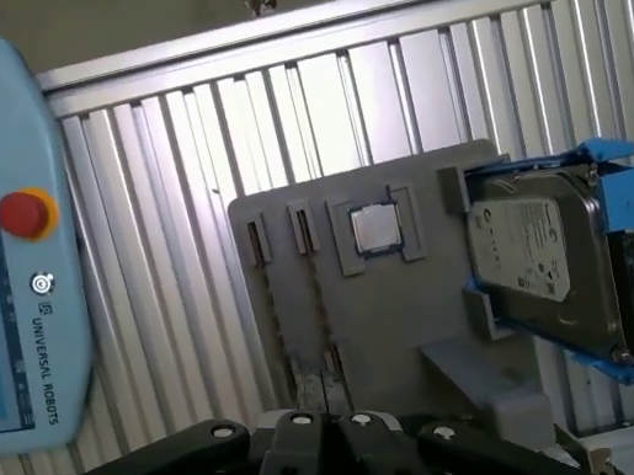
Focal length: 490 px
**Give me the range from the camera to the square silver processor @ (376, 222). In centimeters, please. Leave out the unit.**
36

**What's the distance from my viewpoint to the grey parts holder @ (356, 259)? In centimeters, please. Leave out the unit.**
36

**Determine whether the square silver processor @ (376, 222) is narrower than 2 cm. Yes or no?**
No.

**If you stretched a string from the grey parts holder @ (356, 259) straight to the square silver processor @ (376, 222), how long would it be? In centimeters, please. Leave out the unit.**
3

